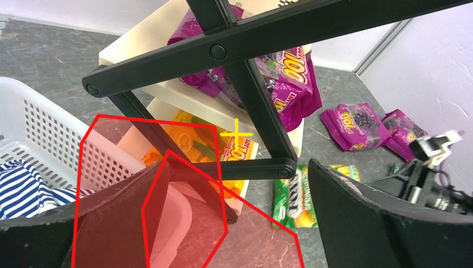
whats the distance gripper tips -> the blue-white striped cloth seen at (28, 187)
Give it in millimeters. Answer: around 319 mm
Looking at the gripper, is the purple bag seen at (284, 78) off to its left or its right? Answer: right
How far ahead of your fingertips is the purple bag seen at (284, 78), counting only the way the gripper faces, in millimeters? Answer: around 115 mm
